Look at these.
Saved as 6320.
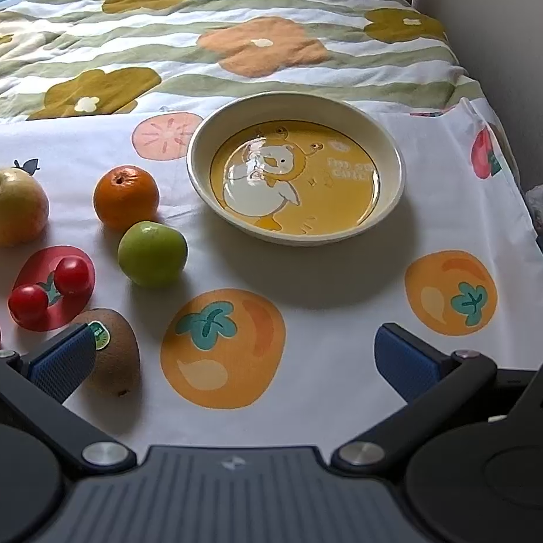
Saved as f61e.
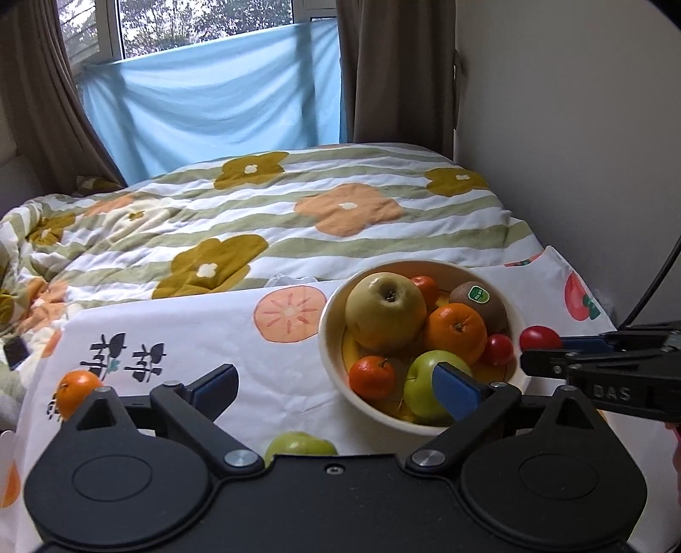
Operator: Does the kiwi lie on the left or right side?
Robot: Right
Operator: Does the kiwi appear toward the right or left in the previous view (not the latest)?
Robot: Left
